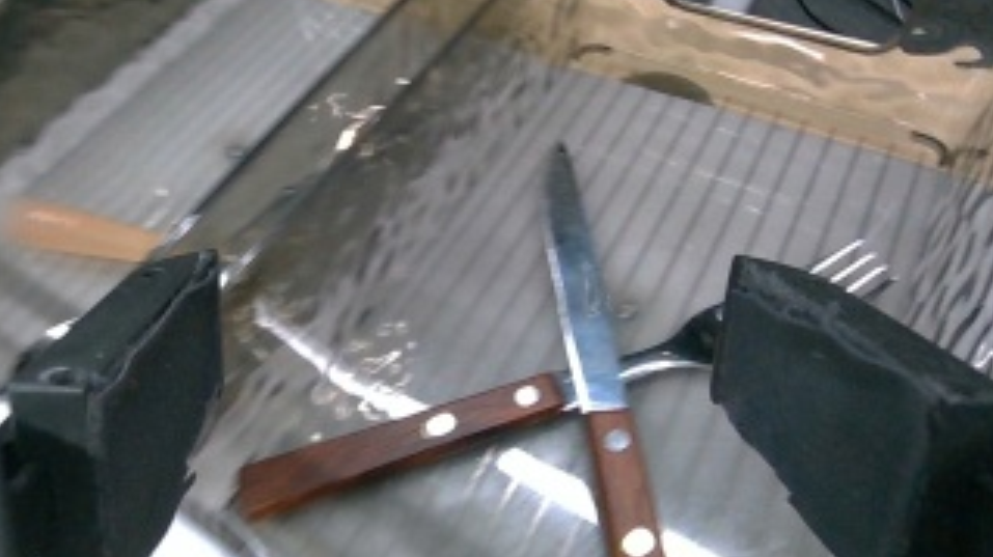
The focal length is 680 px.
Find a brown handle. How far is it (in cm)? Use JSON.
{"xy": [322, 468], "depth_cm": 19.5}
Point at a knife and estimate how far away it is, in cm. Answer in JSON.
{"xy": [627, 518], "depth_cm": 18.2}
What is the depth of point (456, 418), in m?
0.20
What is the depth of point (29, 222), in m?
0.27
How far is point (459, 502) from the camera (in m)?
0.20
